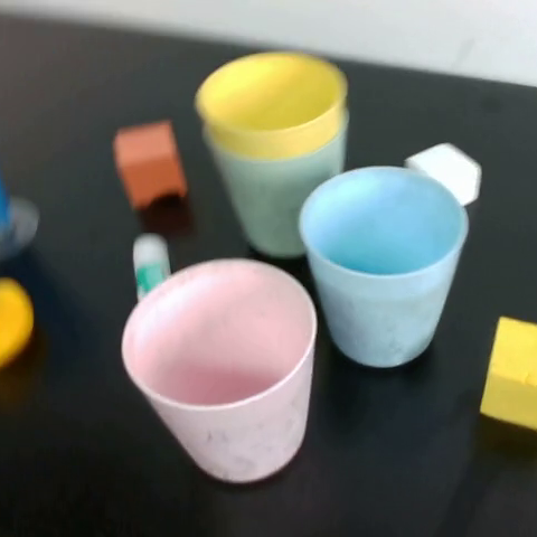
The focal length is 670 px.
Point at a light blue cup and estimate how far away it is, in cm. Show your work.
Pixel: (384, 263)
Edges: (367, 168), (421, 354)
Size in the image = sqrt((421 - 367)^2 + (354 - 168)^2) = 194 px
Real size: about 10.2 cm
Distance from the camera = focal length * real size / size in the image = 670 * 10.2 / 194 = 35.2 cm
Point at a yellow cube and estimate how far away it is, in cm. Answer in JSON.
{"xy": [528, 373], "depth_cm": 31.4}
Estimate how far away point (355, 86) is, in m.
0.558
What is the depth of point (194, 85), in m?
0.566
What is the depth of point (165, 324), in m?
0.305
